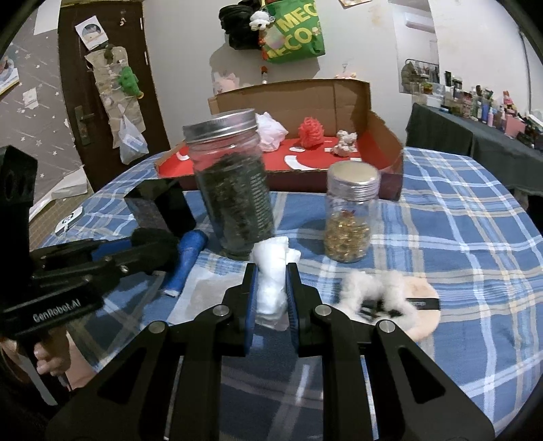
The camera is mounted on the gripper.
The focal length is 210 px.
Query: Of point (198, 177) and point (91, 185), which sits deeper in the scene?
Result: Point (91, 185), I'd say.
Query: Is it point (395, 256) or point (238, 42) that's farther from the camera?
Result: Point (238, 42) sits farther back.
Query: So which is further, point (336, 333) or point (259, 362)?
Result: Probably point (259, 362).
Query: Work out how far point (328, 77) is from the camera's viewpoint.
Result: The depth is 100 cm.
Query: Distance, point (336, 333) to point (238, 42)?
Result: ~133 cm
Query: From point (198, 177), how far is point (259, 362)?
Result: About 14 cm.
